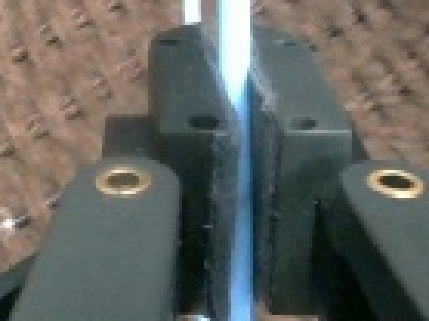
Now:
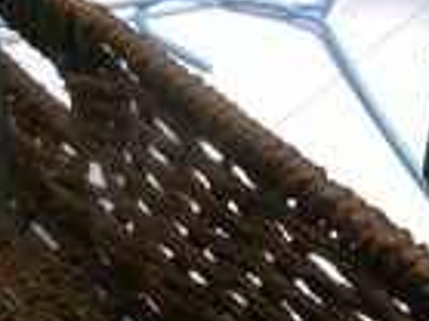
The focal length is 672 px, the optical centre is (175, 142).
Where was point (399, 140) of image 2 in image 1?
out of view
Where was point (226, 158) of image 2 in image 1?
out of view
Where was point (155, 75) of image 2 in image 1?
out of view
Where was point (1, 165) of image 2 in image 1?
on the gripper
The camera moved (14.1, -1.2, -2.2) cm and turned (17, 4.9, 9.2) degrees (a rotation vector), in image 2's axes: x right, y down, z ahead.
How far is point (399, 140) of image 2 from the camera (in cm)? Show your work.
In image 1: out of view, so can't triangulate
Estimated depth ≈ 31.6 cm
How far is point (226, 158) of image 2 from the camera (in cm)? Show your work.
In image 1: out of view, so can't triangulate
Estimated depth ≈ 16.6 cm
